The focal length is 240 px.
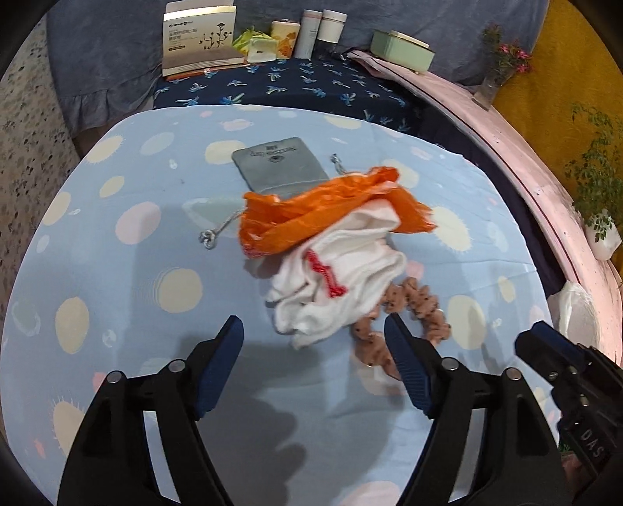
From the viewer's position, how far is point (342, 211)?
12.0 centimetres

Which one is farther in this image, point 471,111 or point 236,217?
point 471,111

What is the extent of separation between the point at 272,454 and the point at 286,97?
20.52 inches

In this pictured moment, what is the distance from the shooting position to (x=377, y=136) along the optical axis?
30.1 cm

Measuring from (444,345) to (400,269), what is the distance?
0.076 metres

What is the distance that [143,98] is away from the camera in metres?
0.467

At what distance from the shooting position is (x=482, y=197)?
292mm

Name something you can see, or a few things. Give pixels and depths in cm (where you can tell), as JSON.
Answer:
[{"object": "dotted light-blue tablecloth", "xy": [136, 295], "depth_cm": 13.5}, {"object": "grey drawstring pouch", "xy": [280, 164], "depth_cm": 21.5}, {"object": "pink dotted scrunchie", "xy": [412, 304], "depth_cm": 16.7}, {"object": "crumpled orange plastic bag", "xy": [322, 210], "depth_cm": 11.6}, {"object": "white liner", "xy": [572, 307]}]

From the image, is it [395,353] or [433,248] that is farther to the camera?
[433,248]

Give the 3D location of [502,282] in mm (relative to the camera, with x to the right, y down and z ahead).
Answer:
(218, 34, 209)

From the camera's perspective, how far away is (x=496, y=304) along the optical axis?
0.191 metres

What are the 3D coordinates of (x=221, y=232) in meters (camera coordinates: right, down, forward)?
(-0.069, -0.015, 0.173)

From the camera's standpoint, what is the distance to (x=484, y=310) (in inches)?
7.28

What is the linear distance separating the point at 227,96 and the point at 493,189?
0.514 metres

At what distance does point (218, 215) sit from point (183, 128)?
0.172 meters

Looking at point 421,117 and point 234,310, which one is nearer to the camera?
point 234,310

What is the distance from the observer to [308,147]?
250 millimetres

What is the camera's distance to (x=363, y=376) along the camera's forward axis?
13.8cm
